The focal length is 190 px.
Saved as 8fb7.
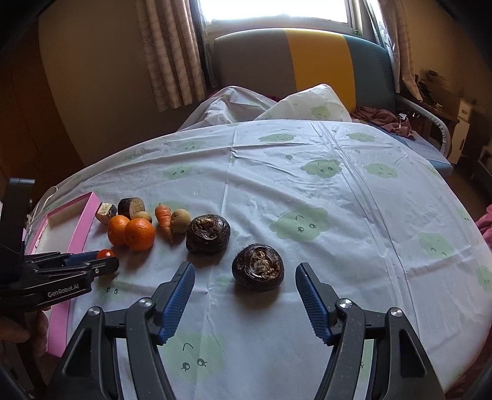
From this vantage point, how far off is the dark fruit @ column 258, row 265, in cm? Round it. approx. 15cm
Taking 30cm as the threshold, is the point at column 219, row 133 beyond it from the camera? yes
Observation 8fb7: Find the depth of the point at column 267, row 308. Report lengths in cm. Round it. approx. 14cm
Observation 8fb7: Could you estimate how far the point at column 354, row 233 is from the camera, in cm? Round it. approx. 18cm
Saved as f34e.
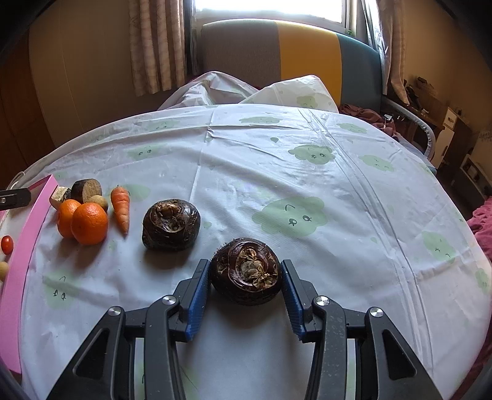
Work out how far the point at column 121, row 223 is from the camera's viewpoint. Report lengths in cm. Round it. approx. 15cm
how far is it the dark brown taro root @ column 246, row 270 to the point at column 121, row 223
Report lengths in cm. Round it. approx. 12cm
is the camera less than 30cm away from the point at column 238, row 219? yes
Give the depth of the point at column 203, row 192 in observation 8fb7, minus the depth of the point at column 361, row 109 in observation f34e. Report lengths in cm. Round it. -57cm
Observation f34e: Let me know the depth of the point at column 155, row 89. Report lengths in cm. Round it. approx. 75cm
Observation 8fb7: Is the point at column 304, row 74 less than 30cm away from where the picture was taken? no
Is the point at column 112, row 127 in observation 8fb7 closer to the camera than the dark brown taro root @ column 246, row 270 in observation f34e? no
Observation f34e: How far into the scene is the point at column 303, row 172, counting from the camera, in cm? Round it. approx. 20cm
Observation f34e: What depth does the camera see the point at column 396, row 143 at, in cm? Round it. approx. 28cm
